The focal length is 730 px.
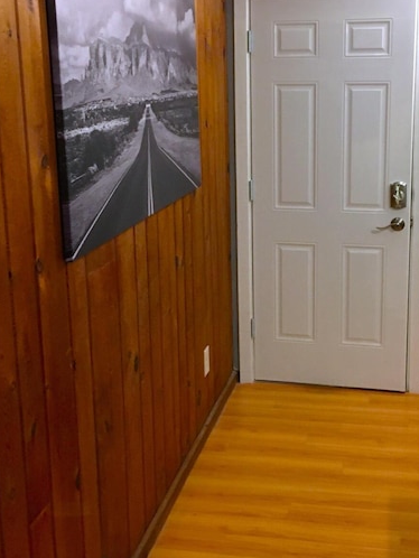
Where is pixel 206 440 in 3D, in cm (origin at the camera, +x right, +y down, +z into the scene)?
(-1, 73, 339)

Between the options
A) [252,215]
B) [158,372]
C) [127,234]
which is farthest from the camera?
[252,215]

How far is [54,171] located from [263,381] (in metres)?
2.42

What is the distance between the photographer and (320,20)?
11.2ft

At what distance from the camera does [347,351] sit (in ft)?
12.6

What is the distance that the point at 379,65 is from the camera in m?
3.39

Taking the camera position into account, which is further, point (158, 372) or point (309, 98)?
point (309, 98)

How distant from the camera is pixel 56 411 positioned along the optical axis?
1.92m

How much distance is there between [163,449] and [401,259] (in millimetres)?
1578

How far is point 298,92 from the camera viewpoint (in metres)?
3.52

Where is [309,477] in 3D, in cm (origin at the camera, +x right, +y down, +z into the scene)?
(42, 82, 306)

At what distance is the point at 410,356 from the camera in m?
3.74

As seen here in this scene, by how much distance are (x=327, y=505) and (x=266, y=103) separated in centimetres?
189

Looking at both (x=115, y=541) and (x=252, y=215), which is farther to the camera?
(x=252, y=215)

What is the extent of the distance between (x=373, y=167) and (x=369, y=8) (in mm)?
751

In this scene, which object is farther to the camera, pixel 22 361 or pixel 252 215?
pixel 252 215

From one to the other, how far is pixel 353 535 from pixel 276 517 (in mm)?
300

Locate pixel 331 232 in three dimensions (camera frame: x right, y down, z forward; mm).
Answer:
(618, -236, 3682)

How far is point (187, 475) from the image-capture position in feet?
10.2

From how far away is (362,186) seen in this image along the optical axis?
11.7 feet

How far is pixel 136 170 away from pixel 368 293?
1.82 meters

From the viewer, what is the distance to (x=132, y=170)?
225 centimetres

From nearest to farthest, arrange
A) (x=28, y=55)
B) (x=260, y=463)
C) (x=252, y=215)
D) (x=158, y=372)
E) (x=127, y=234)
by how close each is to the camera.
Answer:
1. (x=28, y=55)
2. (x=127, y=234)
3. (x=158, y=372)
4. (x=260, y=463)
5. (x=252, y=215)
